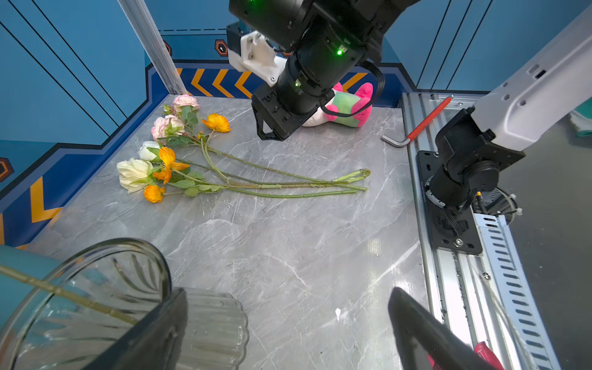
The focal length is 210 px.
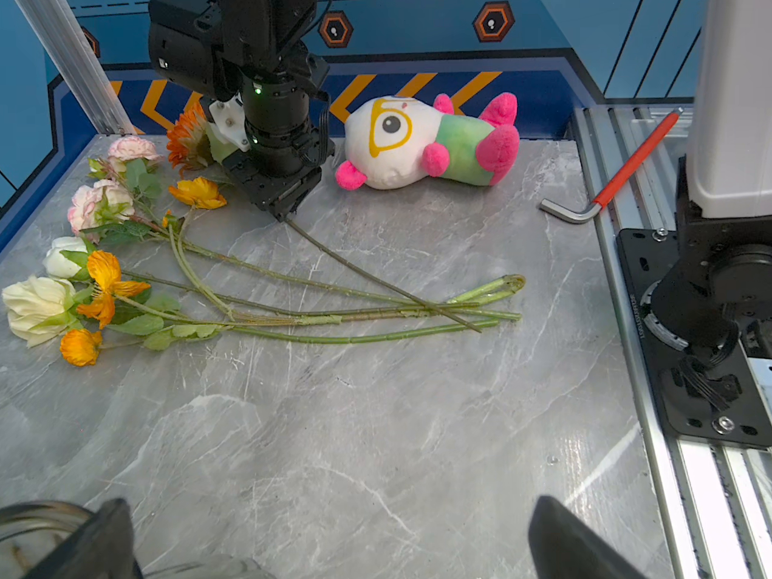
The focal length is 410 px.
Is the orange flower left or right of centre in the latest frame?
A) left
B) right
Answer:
A) left
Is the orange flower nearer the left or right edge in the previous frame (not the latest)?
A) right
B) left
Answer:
B) left
